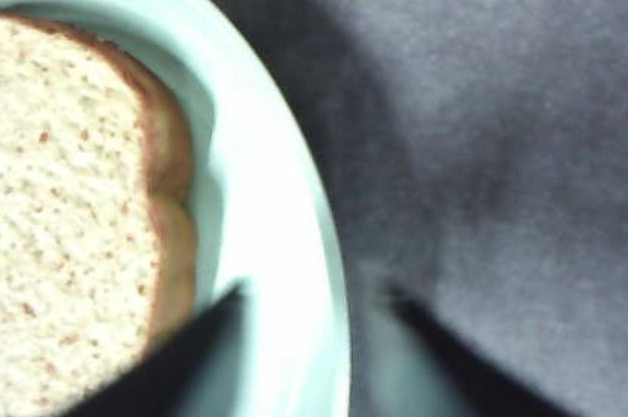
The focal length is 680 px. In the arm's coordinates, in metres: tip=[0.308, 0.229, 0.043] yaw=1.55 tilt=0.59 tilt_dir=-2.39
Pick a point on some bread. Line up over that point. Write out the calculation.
Bread: pixel (12, 258)
Where the gripper would land: (329, 288)
Gap right in the image ≈ -0.091 m
Gap up in the image ≈ 0.002 m
Image right, in the arm's axes = (cos(yaw), sin(yaw)) = (cos(1.55), sin(1.55)) = (0.021, 1.000)
Image up, in the arm's axes = (-sin(yaw), cos(yaw)) = (-1.000, 0.021)
Move = gap right × image right + gap up × image up = -0.091 × (0.021, 1.000) + 0.002 × (-1.000, 0.021) = (-0.004, -0.091) m
New position = tip + move = (0.308, 0.229) + (-0.004, -0.091) = (0.304, 0.138) m
Distance to move = √((-0.004)² + (-0.091)²) = 0.091 m
Lined up before the move (within 0.02 m)? 0.091 ≥ 0.02, so no
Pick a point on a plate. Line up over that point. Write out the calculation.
Plate: pixel (257, 206)
Where the gripper would land: (329, 288)
Gap right in the image ≈ -0.025 m
Gap up in the image ≈ 0.016 m
Image right, in the arm's axes = (cos(yaw), sin(yaw)) = (cos(1.55), sin(1.55)) = (0.021, 1.000)
Image up, in the arm's axes = (-sin(yaw), cos(yaw)) = (-1.000, 0.021)
Move = gap right × image right + gap up × image up = -0.025 × (0.021, 1.000) + 0.016 × (-1.000, 0.021) = (-0.017, -0.025) m
New position = tip + move = (0.308, 0.229) + (-0.017, -0.025) = (0.291, 0.204) m
Distance to move = √((-0.017)² + (-0.025)²) = 0.030 m
Lined up before the move (within 0.02 m)? 0.030 ≥ 0.02, so no
